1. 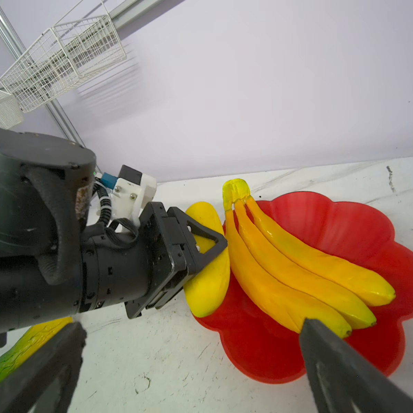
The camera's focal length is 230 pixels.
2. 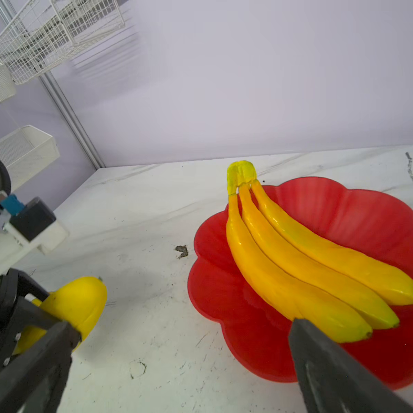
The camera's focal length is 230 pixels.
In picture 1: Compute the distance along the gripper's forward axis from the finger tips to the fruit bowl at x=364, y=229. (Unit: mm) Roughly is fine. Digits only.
177

